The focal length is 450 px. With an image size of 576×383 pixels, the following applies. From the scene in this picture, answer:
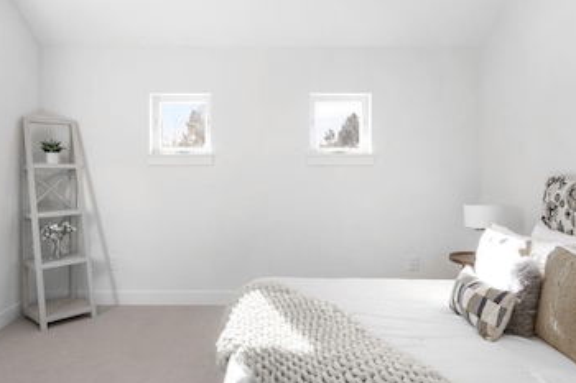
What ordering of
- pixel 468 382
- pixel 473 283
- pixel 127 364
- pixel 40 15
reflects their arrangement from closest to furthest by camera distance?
1. pixel 468 382
2. pixel 473 283
3. pixel 127 364
4. pixel 40 15

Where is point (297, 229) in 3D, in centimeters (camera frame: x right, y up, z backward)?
(7, -31, -390)

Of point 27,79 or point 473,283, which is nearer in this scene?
point 473,283

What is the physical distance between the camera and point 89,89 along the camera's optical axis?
3724 mm

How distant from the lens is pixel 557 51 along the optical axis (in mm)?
2845

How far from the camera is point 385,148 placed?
387 centimetres

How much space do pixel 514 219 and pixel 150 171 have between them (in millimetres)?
2862

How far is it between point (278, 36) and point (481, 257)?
2326mm

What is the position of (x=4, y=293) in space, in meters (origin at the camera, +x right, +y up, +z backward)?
(-2.13, -0.75, -3.32)

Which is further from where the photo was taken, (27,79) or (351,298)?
(27,79)

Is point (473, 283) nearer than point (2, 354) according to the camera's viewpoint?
Yes

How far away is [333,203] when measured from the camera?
390cm

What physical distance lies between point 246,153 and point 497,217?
198cm

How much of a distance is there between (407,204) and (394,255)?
45cm

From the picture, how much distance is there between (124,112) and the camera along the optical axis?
3.75 meters

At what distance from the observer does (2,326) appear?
330 centimetres

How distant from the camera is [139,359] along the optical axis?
284 cm

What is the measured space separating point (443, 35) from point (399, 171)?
119 cm

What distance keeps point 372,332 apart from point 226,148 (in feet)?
7.52

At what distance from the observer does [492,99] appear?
3671 millimetres

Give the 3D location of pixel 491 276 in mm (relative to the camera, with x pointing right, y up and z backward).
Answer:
(960, -398, -2210)

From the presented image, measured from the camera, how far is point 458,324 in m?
2.05

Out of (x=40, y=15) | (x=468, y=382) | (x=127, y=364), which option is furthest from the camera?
(x=40, y=15)
